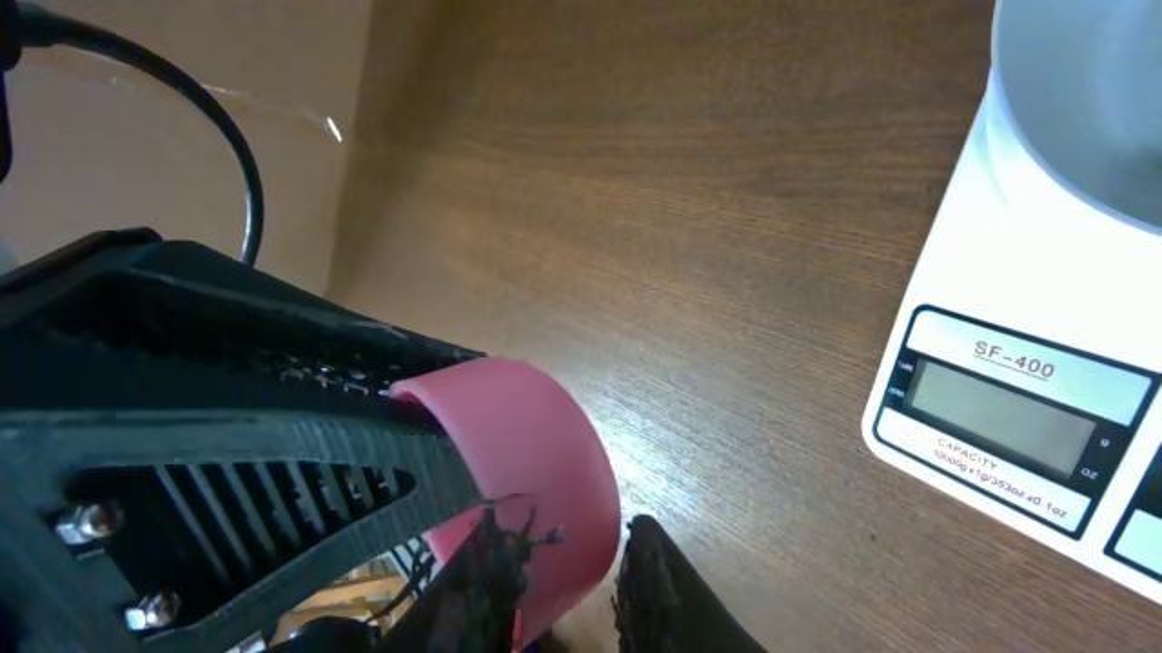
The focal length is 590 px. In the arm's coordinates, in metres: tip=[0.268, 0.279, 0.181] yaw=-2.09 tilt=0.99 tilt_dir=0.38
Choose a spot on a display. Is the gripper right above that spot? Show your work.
Display: at (1008, 409)
Going straight down, the gripper lands at: (598, 537)
Offset right in the image ≈ 0.016 m
Offset up in the image ≈ 0.020 m
Image right, in the arm's axes = (cos(yaw), sin(yaw)) = (cos(-2.09), sin(-2.09)) = (-0.496, -0.868)
Image up, in the arm's axes = (-sin(yaw), cos(yaw)) = (0.868, -0.496)
Move = offset right · image right + offset up · image up = 0.016 · (-0.496, -0.868) + 0.020 · (0.868, -0.496) = (0.009, -0.024) m
Target = tip + move = (0.268, 0.279) + (0.009, -0.024) = (0.277, 0.255) m
Distance to move = √(0.009² + (-0.024)²) = 0.026 m
Lined up (within 0.02 m)? 0.026 ≥ 0.02, so no
